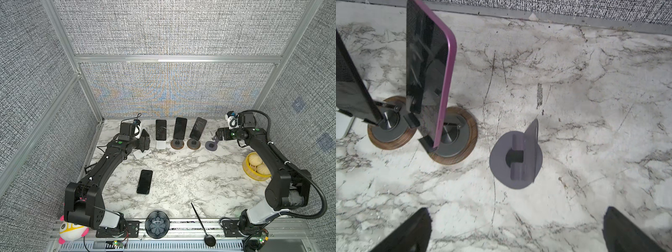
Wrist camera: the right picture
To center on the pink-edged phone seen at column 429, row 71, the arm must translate left.
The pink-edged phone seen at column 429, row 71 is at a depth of 6.7 in.
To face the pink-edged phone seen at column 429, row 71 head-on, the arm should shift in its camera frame up.
